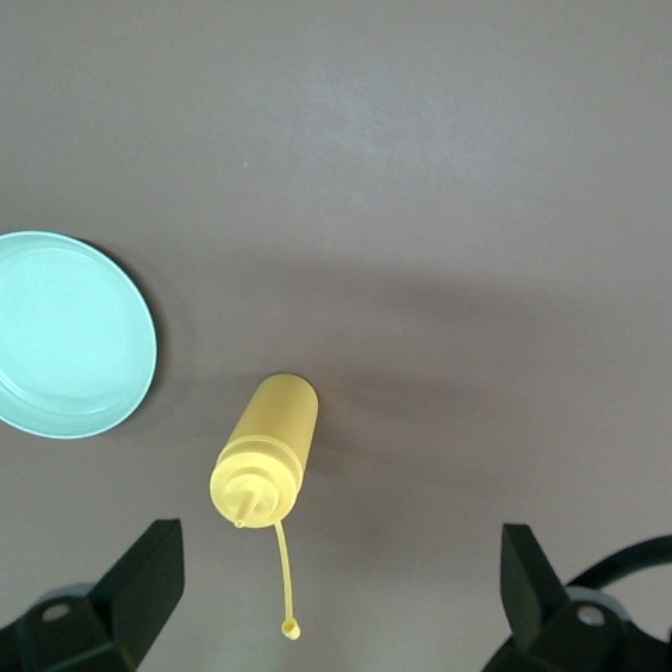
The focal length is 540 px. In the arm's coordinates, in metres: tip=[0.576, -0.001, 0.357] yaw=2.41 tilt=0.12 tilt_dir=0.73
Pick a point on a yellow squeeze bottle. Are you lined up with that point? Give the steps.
Yellow squeeze bottle: at (259, 469)
Going straight down, the gripper lands at: (372, 313)
Gap right in the picture ≈ -0.077 m
Gap up in the picture ≈ -0.079 m
Picture right, in the arm's axes = (cos(yaw), sin(yaw)) = (cos(2.41), sin(2.41)) = (-0.744, 0.668)
Picture up, in the arm's axes = (-sin(yaw), cos(yaw)) = (-0.668, -0.744)
Move = gap right × picture right + gap up × picture up = -0.077 × (-0.744, 0.668) + (-0.079) × (-0.668, -0.744) = (0.110, 0.007) m
Goal = tip + move = (0.576, -0.001) + (0.110, 0.007) = (0.686, 0.006) m
Distance to move = √(0.110² + 0.007²) = 0.110 m
Lined up (within 0.02 m)? 0.110 ≥ 0.02, so no
